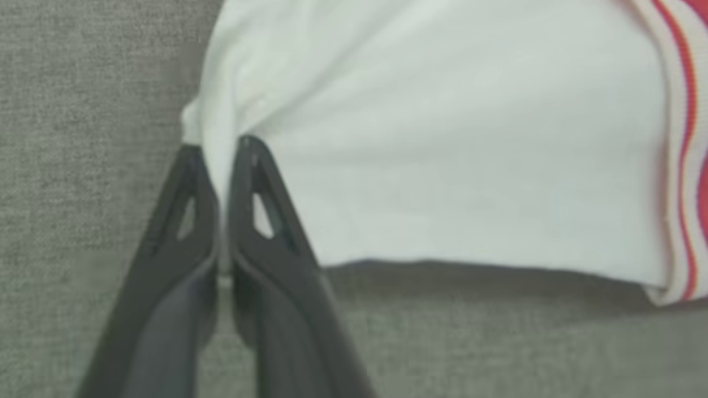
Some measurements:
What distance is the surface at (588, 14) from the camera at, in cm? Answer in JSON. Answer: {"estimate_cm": 17.3}
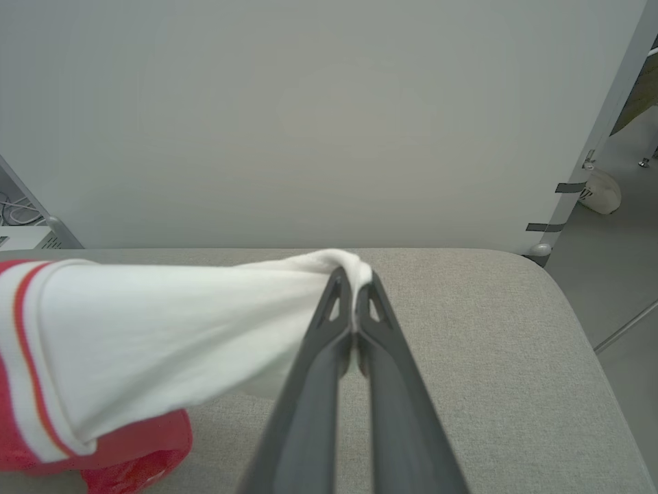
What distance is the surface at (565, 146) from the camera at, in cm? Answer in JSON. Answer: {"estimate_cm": 51.0}
